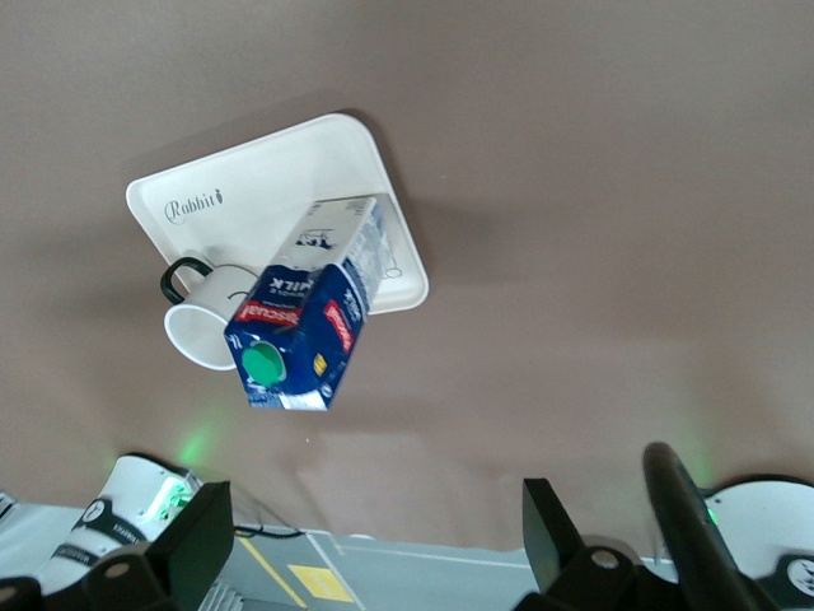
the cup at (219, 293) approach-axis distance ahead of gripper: 38 centimeters
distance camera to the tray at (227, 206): 53 centimeters
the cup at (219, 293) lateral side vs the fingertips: left
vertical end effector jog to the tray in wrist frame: up: 13 centimeters
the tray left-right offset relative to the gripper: left: 18 centimeters
